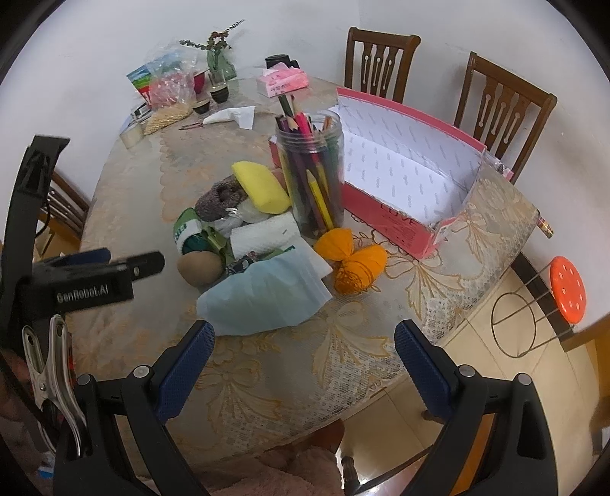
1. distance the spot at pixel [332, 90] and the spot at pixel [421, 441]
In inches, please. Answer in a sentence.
The distance is about 50.8 inches.
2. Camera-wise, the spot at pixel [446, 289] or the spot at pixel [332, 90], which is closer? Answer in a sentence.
The spot at pixel [446, 289] is closest.
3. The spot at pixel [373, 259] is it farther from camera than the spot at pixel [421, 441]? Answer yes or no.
no
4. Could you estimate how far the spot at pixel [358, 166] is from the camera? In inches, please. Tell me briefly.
Around 13.1 inches.
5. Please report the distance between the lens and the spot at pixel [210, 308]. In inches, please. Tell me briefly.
About 8.0 inches from the camera.
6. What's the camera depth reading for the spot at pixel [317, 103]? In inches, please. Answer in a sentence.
It's about 19.8 inches away.
